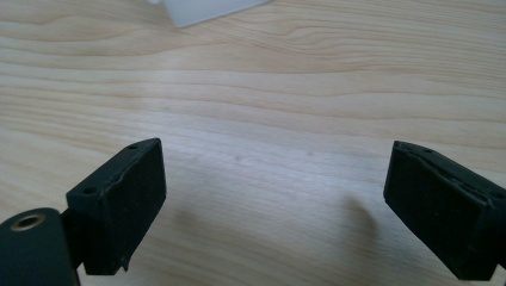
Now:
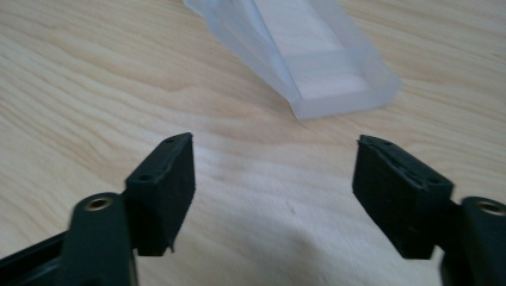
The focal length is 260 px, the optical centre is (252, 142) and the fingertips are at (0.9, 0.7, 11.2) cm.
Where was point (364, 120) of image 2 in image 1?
[248, 17]
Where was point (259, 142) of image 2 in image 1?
[136, 55]
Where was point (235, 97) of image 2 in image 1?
[112, 19]
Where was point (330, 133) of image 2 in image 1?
[212, 34]
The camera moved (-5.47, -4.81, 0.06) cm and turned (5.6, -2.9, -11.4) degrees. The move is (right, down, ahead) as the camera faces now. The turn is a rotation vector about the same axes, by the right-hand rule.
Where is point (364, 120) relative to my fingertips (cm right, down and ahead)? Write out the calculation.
Same point in image 1: (248, 17)
Lens distortion: small
Without the rotation = (248, 17) rotated by (-5.6, 2.9, 11.4) degrees = (282, 49)
Shift in x = 282 - 364 = -82 px
Pixels from centre = 282 - 252 = 30 px
Depth = (focal length * move right - pixels from centre * move ahead) / shift = (260 * (-5.47) - 30 * 0.06) / (-82) = (-1422.2 - 1.8) / (-82) = -1424 / (-82) = 17.4 cm
Right of the camera = (x - centre x) * depth / focal length = (364 - 252) * 17.4 / 260 = 7.5 cm
Down from the camera = (y - centre y) * depth / focal length = (120 - 142) * 17.4 / 260 = -1.5 cm
Offset = (right, down, depth) - fingertips = (7.5, -1.5, 17.4) - (0.9, 0.7, 11.2) = (6.6, -2.2, 6.2) cm
Would closing now pinch that exact spot? no
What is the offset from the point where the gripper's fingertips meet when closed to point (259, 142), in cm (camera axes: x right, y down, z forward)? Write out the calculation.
Same point in image 1: (136, 55)
Lens distortion: small
Without the rotation = (136, 55) rotated by (-5.6, 2.9, 11.4) degrees = (171, 65)
Shift in x = 171 - 259 = -88 px
Pixels from centre = 171 - 252 = -81 px
Depth = (focal length * move right - pixels from centre * move ahead) / shift = (260 * (-5.47) - (-81) * 0.06) / (-88) = (-1422.2 - (-4.86)) / (-88) = -1417.34 / (-88) = 16.1 cm
Right of the camera = (x - centre x) * depth / focal length = (259 - 252) * 16.1 / 260 = 0.4 cm
Down from the camera = (y - centre y) * depth / focal length = (142 - 142) * 16.1 / 260 = 0.0 cm
Offset = (right, down, depth) - fingertips = (0.4, 0.0, 16.1) - (0.9, 0.7, 11.2) = (-0.5, -0.7, 4.9) cm
Would closing now pinch that exact spot? no
